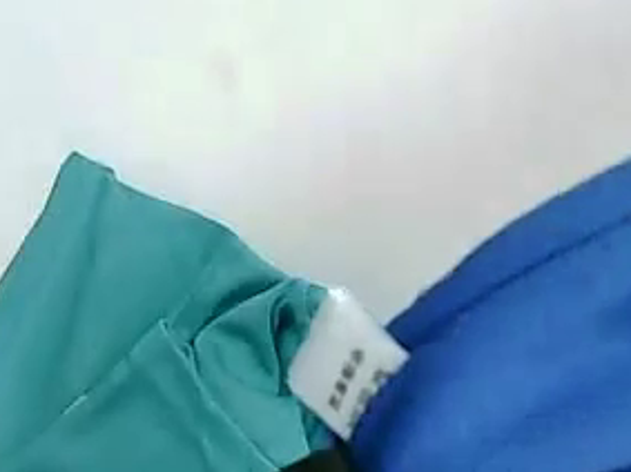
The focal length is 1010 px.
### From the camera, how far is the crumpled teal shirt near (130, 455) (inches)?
About 14.4 inches

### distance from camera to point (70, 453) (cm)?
About 37.4 centimetres

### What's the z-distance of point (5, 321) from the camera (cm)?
About 40.0 centimetres

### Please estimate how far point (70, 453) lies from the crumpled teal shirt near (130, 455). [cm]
About 2.5 centimetres

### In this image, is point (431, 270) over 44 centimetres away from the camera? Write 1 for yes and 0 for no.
0

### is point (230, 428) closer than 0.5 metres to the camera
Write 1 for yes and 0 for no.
1

